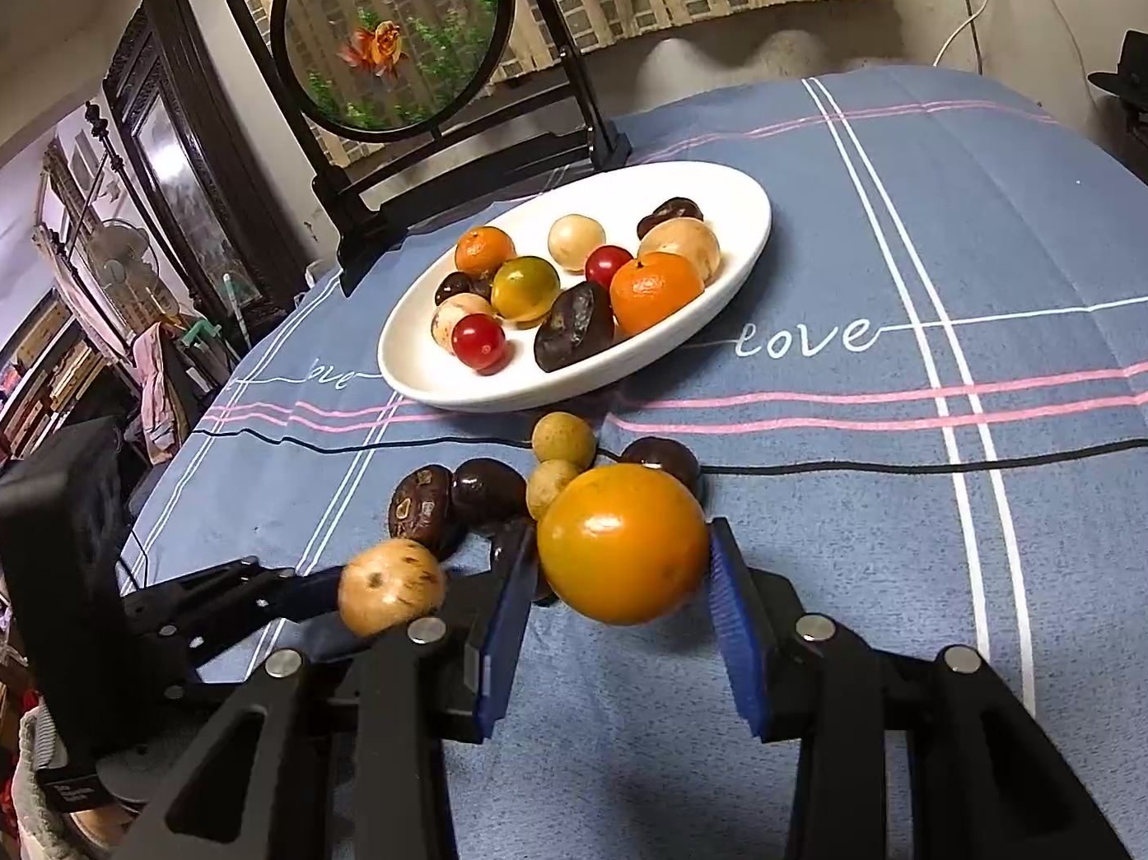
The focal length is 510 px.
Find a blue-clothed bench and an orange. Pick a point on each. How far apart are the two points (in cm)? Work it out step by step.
Blue-clothed bench: at (1043, 239), depth ≈ 18.7 cm
Orange: at (623, 555), depth ≈ 10.1 cm
Difference in the image plane ≈ 25.0 cm
Depth difference = 18.7 − 10.1 = 8.6 cm
Straight-line distance = √(difference in the image plane² + depth difference²) = √(25.0² + 8.6²) = 26.4 cm
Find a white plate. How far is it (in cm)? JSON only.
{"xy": [738, 263], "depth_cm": 22.0}
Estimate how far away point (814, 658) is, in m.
0.068
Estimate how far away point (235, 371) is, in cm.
49.0
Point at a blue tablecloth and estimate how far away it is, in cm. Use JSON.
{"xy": [1043, 527], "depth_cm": 11.4}
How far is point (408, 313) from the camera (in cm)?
33.5
